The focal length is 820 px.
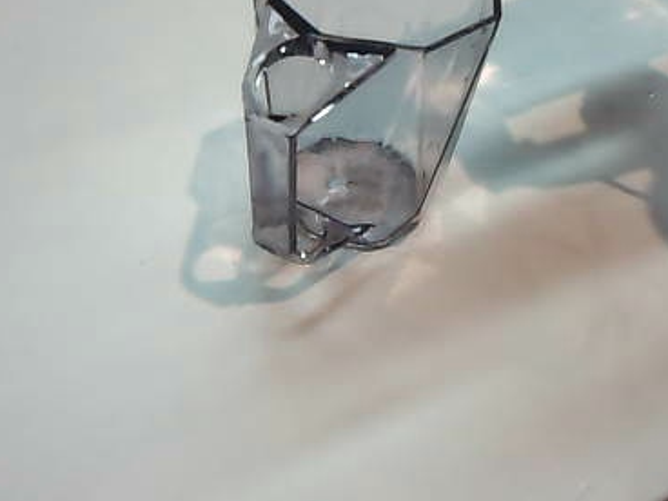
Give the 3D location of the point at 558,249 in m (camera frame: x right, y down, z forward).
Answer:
(0.090, 0.000, 0.327)

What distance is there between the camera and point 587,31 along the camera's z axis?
0.422m

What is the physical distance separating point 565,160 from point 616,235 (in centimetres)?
4.4

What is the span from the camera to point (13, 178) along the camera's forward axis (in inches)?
12.90

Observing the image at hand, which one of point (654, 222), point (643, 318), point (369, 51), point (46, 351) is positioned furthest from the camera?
point (654, 222)

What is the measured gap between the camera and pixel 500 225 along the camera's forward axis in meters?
0.332

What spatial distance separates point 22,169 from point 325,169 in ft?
0.438

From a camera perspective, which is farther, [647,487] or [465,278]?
[465,278]

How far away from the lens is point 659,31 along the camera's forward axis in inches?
16.83

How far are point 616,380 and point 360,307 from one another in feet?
0.311

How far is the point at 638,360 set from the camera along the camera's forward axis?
0.977ft

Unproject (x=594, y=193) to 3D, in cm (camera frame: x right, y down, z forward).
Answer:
(11.2, -2.5, 34.9)

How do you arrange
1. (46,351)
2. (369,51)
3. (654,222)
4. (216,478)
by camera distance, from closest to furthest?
1. (369,51)
2. (216,478)
3. (46,351)
4. (654,222)

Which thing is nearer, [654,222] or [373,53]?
[373,53]

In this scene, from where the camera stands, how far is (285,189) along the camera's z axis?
265 millimetres

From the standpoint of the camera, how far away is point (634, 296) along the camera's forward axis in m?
0.316

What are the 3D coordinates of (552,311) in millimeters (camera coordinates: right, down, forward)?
(82, 23, 308)

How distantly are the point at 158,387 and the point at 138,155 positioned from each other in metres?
0.108

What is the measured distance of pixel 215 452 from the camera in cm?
26.4

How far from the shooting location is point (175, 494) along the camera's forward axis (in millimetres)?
255

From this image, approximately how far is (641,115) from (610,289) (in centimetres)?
11.1

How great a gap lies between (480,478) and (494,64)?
21.4cm

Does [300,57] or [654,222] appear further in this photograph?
[654,222]
